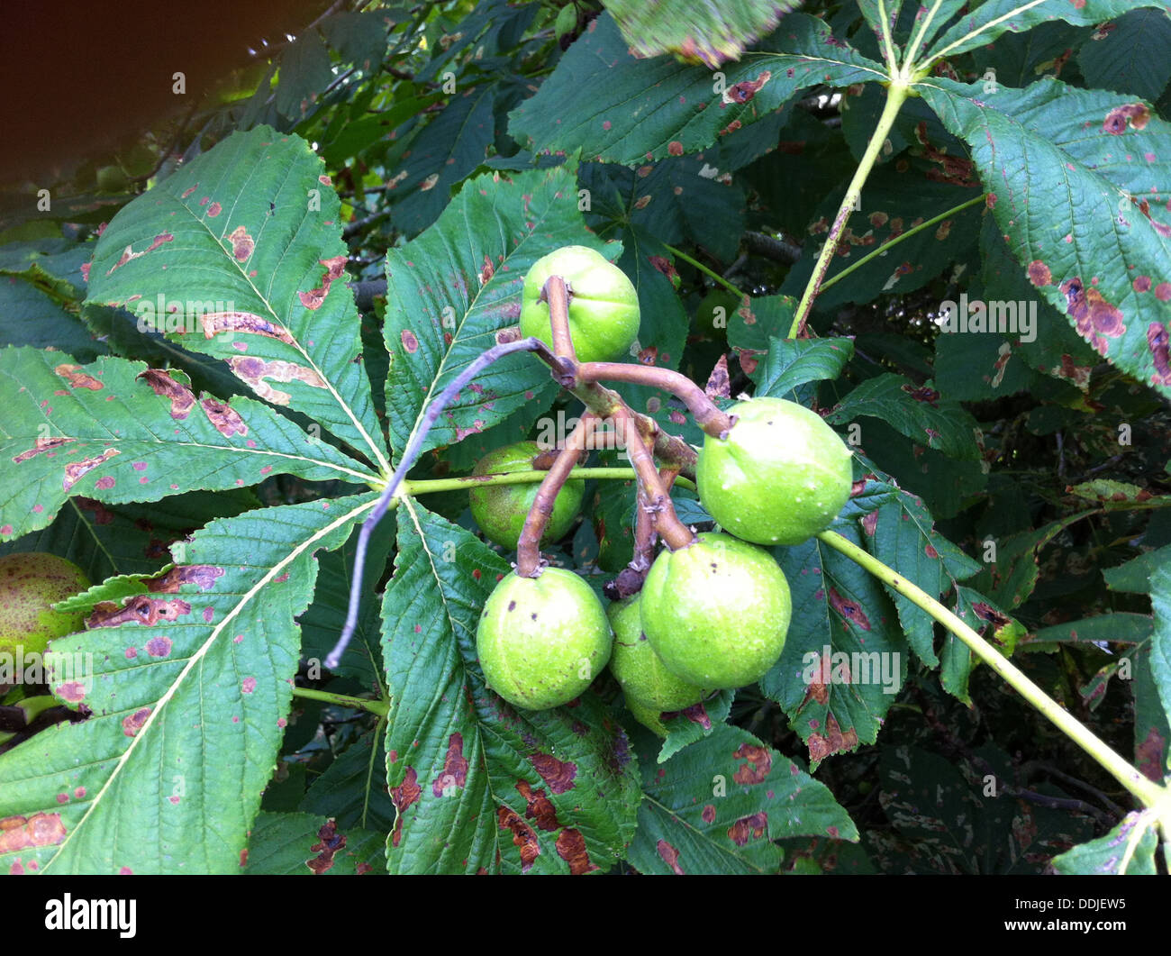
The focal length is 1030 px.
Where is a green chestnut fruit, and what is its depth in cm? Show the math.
Pixel: (774, 473)
Edges: (695, 477), (851, 470)
Size in the image = sqrt((851 - 695)^2 + (477 - 470)^2) = 156 px
Actual size: about 4.0 cm
Distance = focal length * actual size / size in the image = 1030 * 4.0 / 156 = 26.4 cm
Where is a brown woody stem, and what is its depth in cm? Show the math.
Pixel: (549, 498)
Edges: (516, 574), (586, 412)
Size in the image = sqrt((586 - 516)^2 + (574 - 412)^2) = 176 px
Actual size: about 4.9 cm
Distance = focal length * actual size / size in the image = 1030 * 4.9 / 176 = 28.7 cm
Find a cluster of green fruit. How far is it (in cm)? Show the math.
Pixel: (682, 588)
Edges: (629, 283), (629, 707)
Size in the image = 707 - 283 = 424 px
Actual size: about 11.2 cm
Distance = focal length * actual size / size in the image = 1030 * 11.2 / 424 = 27.2 cm
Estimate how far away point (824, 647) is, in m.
0.34
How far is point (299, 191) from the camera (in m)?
0.37
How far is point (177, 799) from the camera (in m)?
0.28
